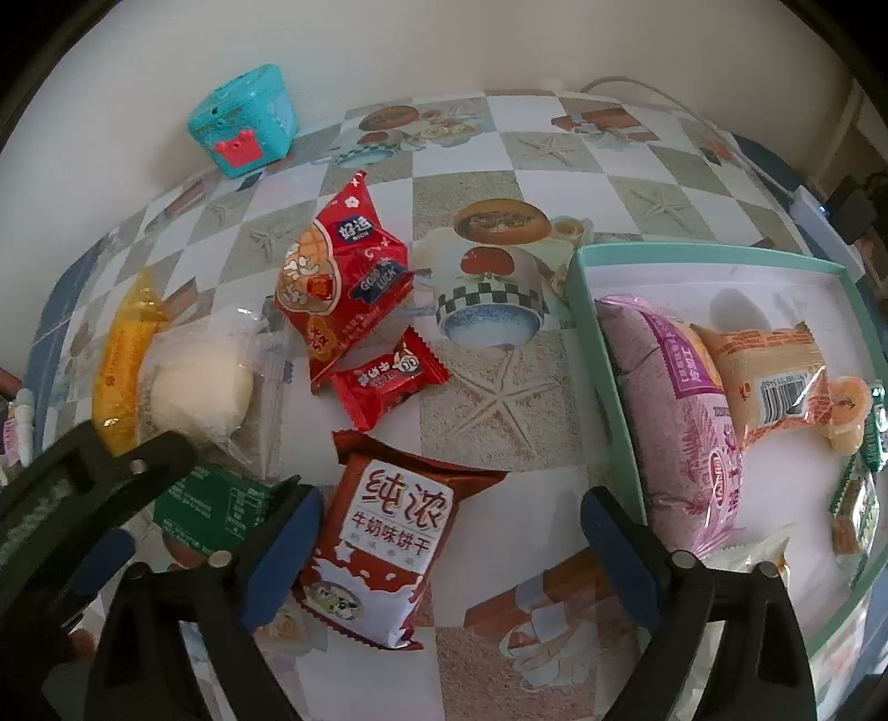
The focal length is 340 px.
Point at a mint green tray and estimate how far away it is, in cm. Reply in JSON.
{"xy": [601, 358], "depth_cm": 11.5}
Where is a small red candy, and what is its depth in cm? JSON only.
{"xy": [389, 386], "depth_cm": 13.2}
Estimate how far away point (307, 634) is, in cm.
11.3
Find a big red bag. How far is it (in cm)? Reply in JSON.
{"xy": [342, 283], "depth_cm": 12.0}
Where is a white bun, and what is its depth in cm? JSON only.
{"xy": [203, 397], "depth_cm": 11.7}
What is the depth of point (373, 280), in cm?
11.8
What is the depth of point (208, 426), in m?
0.121
